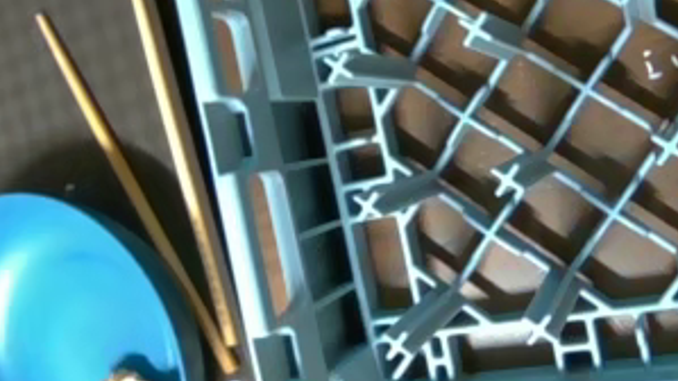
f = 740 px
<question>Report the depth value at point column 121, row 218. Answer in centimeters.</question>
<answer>About 43.2 cm</answer>
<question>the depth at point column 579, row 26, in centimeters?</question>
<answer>About 32.1 cm</answer>
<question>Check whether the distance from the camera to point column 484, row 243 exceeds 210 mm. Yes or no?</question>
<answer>Yes</answer>
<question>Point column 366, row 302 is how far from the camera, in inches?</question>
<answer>About 14.3 in</answer>
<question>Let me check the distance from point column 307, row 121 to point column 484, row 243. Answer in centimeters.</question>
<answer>About 10.3 cm</answer>
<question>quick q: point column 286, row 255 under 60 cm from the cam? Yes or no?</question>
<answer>Yes</answer>
